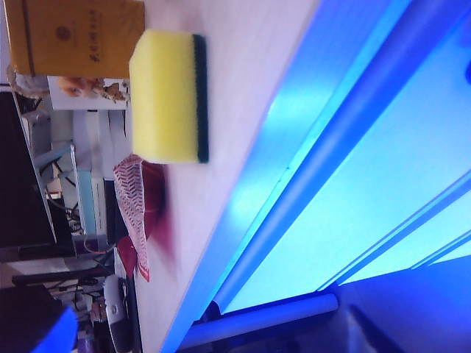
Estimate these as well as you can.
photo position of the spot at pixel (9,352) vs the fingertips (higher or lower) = lower
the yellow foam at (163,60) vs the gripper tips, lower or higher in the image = higher
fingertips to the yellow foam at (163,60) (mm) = left by 33, up by 42, forward by 116
